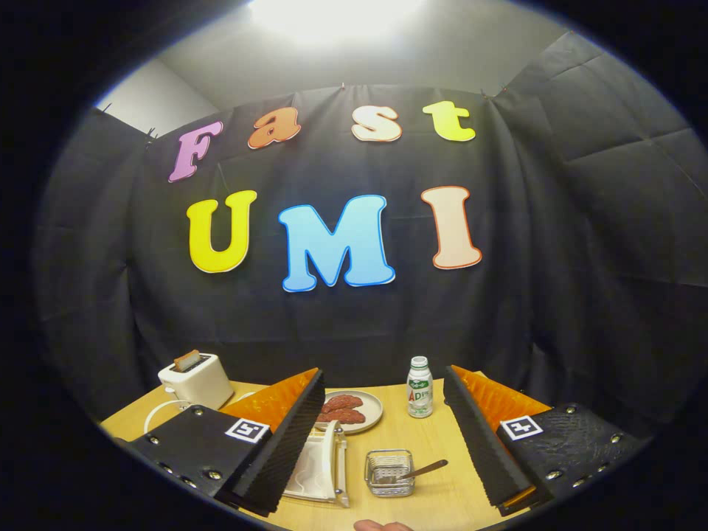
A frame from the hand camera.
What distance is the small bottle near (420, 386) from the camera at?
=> 43.4 cm
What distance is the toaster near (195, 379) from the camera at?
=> 46.8 cm
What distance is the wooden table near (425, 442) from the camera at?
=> 35.4 cm
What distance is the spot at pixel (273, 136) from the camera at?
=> 76.6 cm
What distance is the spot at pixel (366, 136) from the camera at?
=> 74.7 cm
